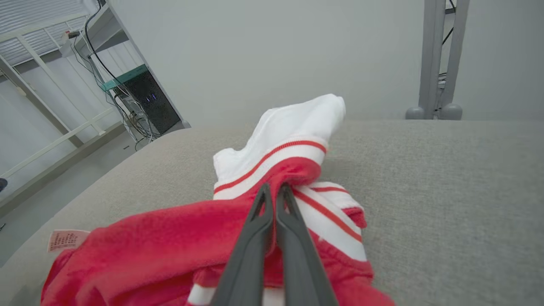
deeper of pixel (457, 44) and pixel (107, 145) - pixel (107, 145)
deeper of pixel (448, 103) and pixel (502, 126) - pixel (448, 103)
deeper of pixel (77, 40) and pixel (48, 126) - pixel (48, 126)
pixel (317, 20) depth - 488 millimeters
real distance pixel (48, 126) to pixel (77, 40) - 1073 millimeters
